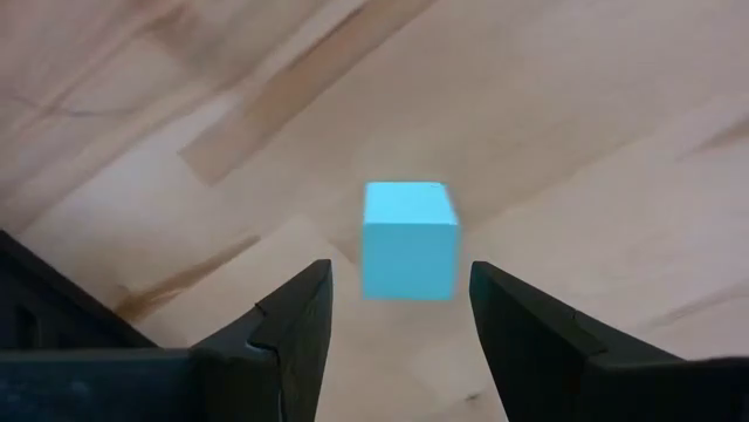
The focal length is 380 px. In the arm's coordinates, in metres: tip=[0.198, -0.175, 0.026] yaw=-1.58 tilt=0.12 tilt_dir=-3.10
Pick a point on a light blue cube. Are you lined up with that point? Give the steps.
Light blue cube: pixel (412, 226)
Where the gripper would land: (409, 259)
Gap right in the image ~ 0.001 m
Gap up in the image ~ 0.011 m
Image right, in the arm's axes = (cos(yaw), sin(yaw)) = (cos(-1.58), sin(-1.58)) = (-0.009, -1.000)
Image up, in the arm's axes = (-sin(yaw), cos(yaw)) = (1.000, -0.009)
Move = gap right * image right + gap up * image up = 0.001 * (-0.009, -1.000) + 0.011 * (1.000, -0.009) = (0.011, -0.001) m
Goal = tip + move = (0.198, -0.175) + (0.011, -0.001) = (0.209, -0.176) m
Distance to move = sqrt(0.011**2 + (-0.001)**2) = 0.011 m
Lined up (within 0.02 m)? 0.011 < 0.02, so yes
